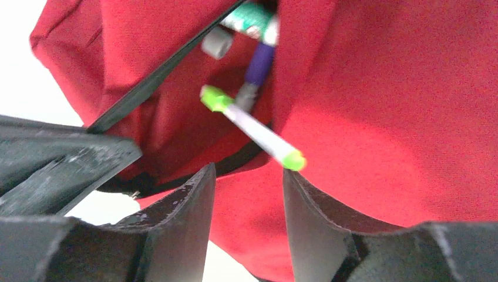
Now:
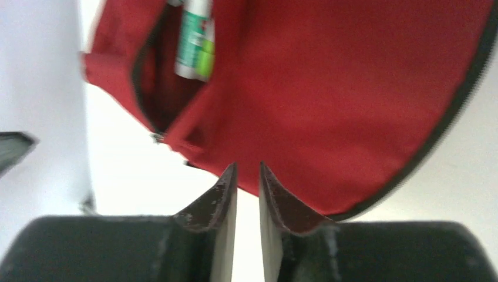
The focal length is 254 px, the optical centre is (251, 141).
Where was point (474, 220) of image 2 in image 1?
out of view
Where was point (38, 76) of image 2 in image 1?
out of view
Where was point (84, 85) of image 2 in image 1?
[40, 72]
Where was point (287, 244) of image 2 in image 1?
on the gripper
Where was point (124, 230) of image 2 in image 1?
on the gripper
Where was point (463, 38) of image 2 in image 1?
out of view
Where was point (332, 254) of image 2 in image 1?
on the gripper
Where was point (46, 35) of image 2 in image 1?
out of view
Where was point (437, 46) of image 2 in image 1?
out of view
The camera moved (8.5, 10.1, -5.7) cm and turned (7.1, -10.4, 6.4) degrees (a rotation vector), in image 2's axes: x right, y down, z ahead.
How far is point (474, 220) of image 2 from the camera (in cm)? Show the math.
In image 1: out of view, so can't triangulate
Depth ≈ 20.0 cm
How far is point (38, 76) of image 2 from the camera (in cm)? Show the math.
In image 1: out of view, so can't triangulate
Depth ≈ 53.1 cm
